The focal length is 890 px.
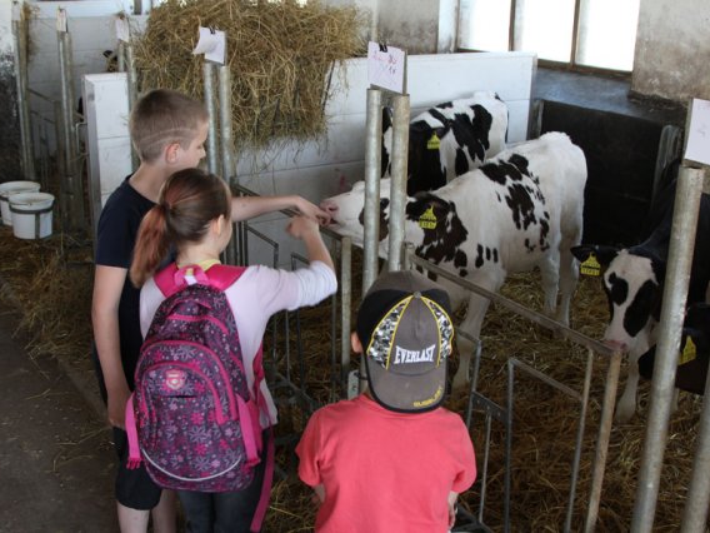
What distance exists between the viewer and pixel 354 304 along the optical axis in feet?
17.2

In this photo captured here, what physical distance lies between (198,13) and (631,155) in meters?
3.30

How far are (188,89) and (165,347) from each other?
313 centimetres

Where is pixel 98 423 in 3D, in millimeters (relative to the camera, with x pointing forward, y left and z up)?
(4234, 1227, -749)

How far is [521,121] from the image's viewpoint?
22.6ft

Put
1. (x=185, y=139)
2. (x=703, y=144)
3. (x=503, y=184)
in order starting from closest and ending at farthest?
1. (x=703, y=144)
2. (x=185, y=139)
3. (x=503, y=184)

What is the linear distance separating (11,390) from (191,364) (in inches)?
110

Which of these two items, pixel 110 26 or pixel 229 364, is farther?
pixel 110 26

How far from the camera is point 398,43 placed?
988 cm

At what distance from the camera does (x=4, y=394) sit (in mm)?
4510

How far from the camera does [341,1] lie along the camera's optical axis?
10.4 m

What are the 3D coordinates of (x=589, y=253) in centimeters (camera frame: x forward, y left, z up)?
(420, -110, 6)

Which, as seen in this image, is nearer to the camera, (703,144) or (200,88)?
(703,144)

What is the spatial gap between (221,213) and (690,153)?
1.14m

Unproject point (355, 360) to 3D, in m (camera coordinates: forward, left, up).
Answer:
(4.54, 0.00, -0.48)

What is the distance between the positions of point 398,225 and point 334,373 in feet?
2.78

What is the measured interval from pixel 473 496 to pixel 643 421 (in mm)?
1177

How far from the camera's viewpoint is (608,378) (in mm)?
2332

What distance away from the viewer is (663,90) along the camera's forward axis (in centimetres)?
697

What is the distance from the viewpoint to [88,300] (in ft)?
18.0

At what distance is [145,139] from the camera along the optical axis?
2.55m

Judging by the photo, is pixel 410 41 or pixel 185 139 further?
pixel 410 41

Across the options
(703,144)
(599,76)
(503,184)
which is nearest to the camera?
(703,144)
